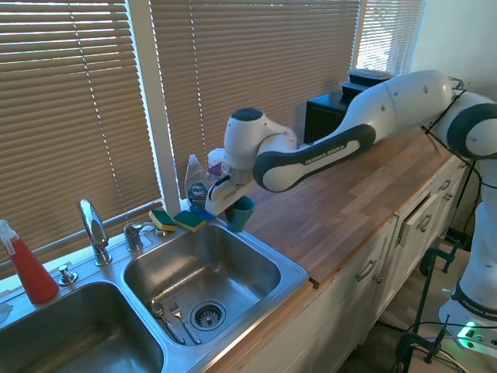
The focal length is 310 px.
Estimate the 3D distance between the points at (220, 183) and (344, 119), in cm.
31.8
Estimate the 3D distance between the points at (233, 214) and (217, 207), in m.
0.129
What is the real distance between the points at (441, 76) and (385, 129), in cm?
13.6
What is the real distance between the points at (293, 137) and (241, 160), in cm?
13.4
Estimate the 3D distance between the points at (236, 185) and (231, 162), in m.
0.076
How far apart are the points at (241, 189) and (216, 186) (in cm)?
10.4
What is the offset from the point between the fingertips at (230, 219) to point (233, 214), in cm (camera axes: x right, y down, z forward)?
1.1, -1.6, -2.8
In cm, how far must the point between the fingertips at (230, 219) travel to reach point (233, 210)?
5.5
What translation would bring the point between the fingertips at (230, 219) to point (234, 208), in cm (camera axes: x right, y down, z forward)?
1.4, -3.6, -4.5
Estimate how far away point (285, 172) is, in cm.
64.8
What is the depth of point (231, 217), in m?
0.905
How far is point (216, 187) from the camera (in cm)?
75.9
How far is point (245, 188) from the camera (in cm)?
86.2
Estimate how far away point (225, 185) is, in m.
0.780
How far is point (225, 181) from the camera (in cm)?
77.5
